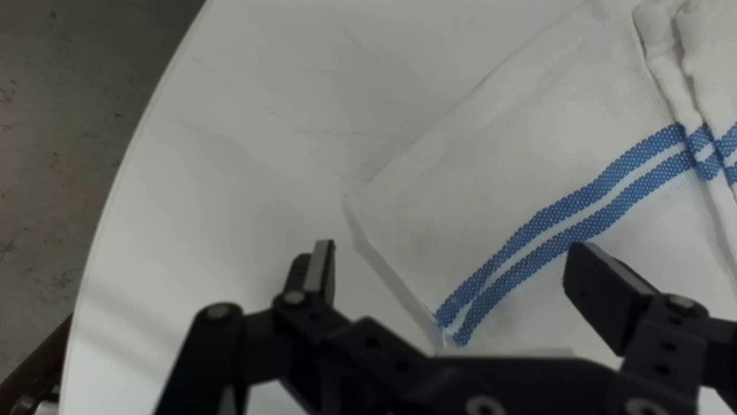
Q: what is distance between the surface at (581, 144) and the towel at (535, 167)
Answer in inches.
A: It comes to 0.8 in.
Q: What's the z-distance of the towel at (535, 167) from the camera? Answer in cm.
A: I'd say 18.6 cm.
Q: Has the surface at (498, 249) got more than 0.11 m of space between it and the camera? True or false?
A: True
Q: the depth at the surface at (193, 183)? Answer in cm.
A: Roughly 17.1 cm from the viewpoint.
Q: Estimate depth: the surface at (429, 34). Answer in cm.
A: It's 16.9 cm away.
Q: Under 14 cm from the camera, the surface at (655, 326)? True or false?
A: True
